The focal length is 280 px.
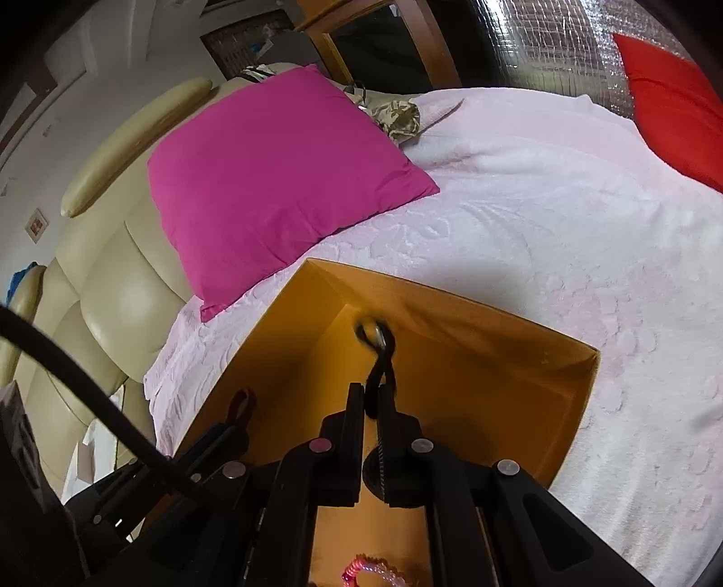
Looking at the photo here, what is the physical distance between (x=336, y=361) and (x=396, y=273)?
102mm

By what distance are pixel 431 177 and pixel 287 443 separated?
403 mm

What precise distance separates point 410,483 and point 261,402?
0.594 ft

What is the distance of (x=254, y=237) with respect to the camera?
1.054 ft

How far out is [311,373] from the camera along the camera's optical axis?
22.6 cm

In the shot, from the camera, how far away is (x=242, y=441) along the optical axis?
0.15 m

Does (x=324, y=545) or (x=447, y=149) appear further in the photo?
(x=447, y=149)

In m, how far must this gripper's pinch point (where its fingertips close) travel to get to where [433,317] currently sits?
0.06

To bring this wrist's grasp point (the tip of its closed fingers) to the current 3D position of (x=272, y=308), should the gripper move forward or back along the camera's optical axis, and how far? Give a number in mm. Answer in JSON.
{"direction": "forward", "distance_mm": 71}

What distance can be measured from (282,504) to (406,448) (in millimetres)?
41

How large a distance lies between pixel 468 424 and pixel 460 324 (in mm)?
59

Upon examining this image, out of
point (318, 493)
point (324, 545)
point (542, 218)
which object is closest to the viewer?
point (318, 493)

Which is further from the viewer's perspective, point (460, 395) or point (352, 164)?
point (352, 164)

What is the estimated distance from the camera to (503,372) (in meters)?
0.15

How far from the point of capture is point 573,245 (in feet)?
0.65

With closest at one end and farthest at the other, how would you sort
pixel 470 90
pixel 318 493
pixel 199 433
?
pixel 318 493, pixel 199 433, pixel 470 90

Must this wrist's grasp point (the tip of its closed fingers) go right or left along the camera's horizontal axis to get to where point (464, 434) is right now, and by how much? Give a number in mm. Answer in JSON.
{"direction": "right", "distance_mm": 56}

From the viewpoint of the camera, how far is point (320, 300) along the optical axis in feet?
0.75

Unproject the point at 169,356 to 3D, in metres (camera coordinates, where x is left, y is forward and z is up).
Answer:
(0.340, 0.394, -0.064)

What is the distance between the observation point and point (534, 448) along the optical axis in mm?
119

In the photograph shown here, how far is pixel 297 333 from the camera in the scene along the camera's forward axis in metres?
0.22

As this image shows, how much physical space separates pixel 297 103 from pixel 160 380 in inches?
20.12

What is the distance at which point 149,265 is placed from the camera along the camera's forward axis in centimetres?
39.3

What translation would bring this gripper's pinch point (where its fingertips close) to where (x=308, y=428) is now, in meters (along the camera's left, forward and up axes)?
(0.044, 0.067, -0.046)

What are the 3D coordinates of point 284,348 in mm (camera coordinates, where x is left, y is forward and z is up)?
(66, 219, -24)

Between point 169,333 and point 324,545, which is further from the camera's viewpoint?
point 169,333

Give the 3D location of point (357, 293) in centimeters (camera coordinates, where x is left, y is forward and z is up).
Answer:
(0.6, 21.2, 1.9)
